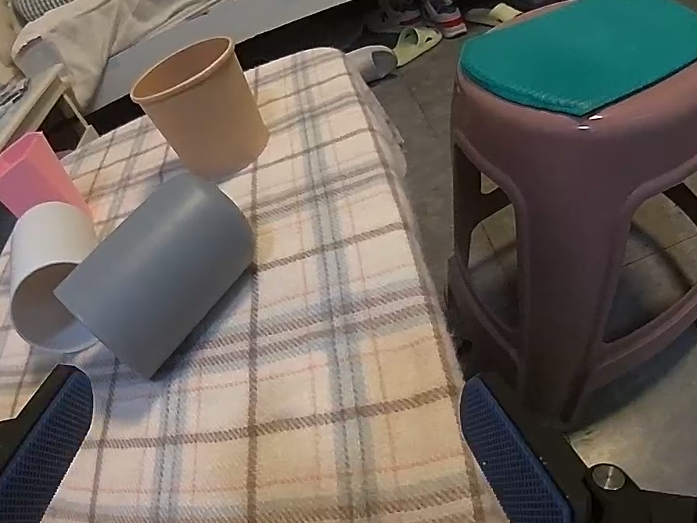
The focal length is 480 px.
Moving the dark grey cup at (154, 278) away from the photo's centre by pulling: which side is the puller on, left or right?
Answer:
Left
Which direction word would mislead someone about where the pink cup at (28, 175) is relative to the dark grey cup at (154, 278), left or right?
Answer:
Right
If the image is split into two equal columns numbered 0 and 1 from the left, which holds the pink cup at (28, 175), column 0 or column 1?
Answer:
Column 0
